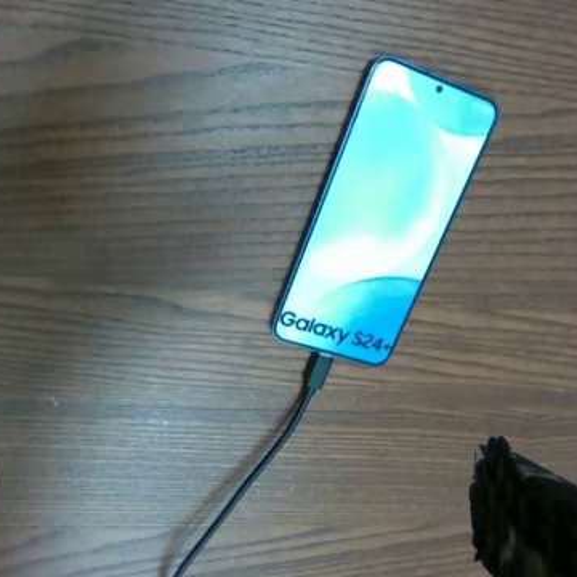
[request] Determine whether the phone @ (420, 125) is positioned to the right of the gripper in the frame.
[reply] Yes
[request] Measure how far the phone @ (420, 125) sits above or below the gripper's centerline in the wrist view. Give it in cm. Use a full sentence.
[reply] The up/down move of the end effector in its own frame that lines it up with the phone @ (420, 125) is 3.0 centimeters up.
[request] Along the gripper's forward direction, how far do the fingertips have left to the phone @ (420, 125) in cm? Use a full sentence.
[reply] The gripper's remaining advance to be level with the phone @ (420, 125) is 21.4 centimeters.
